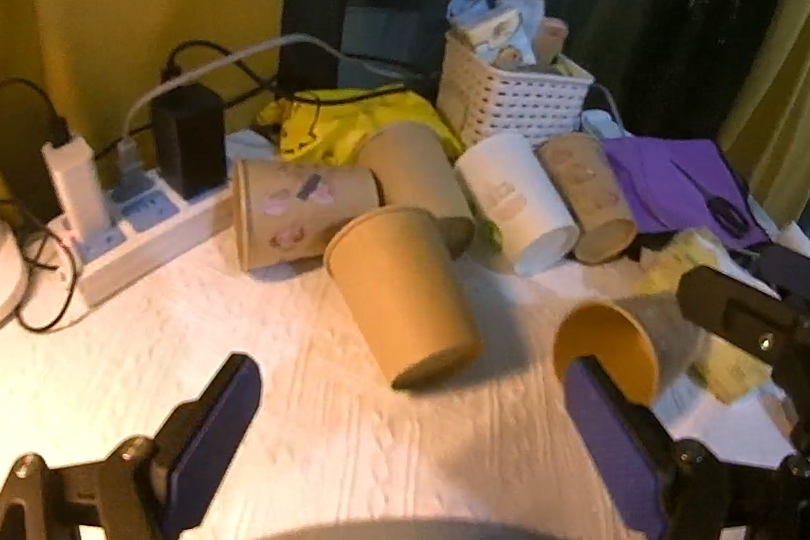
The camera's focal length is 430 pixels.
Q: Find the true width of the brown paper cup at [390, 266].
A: About 5.5 cm.
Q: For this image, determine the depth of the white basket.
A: About 30.1 cm.
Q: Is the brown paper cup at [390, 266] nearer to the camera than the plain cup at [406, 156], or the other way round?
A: The brown paper cup.
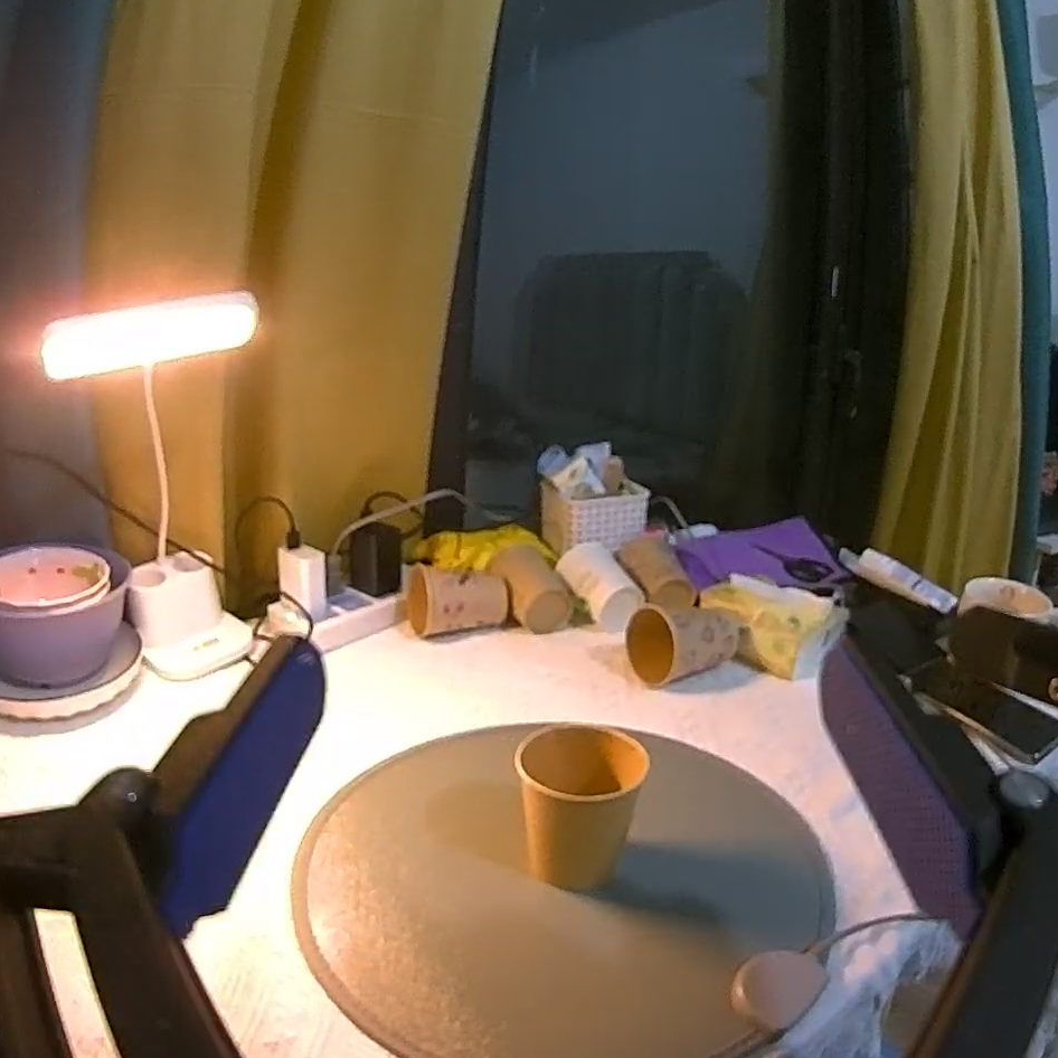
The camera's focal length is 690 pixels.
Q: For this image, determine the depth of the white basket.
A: About 74.4 cm.
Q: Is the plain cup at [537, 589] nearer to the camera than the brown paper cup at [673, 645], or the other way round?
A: The brown paper cup.
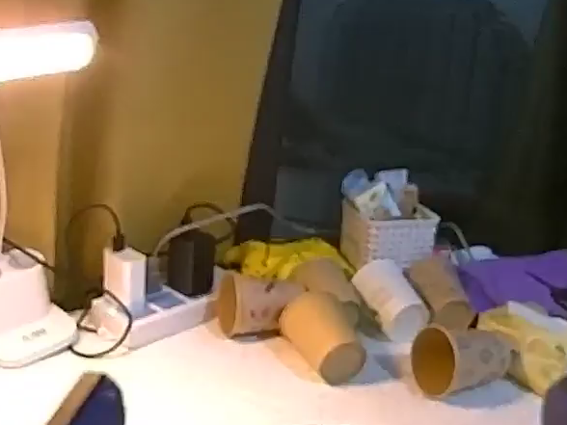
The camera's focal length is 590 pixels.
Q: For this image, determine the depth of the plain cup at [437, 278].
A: About 69.7 cm.
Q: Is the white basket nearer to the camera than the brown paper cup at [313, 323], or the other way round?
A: The brown paper cup.
